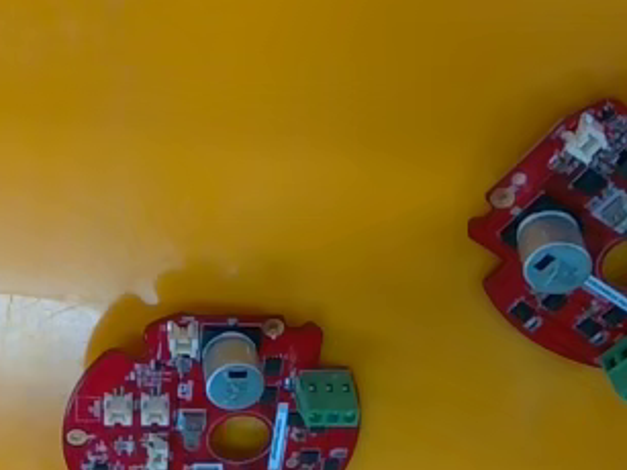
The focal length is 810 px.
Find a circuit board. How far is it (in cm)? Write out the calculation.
Pixel: (160, 438)
Endpoints: (65, 456), (355, 397)
Size in pixels = sqrt((355 - 65)^2 + (456 - 397)^2) = 296 px
True size ≈ 9.2 cm
Distance = focal length * true size / size in pixels = 810 * 9.2 / 296 = 25.2 cm
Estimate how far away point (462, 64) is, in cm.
20.0
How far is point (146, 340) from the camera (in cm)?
23.0
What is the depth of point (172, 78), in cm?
20.9
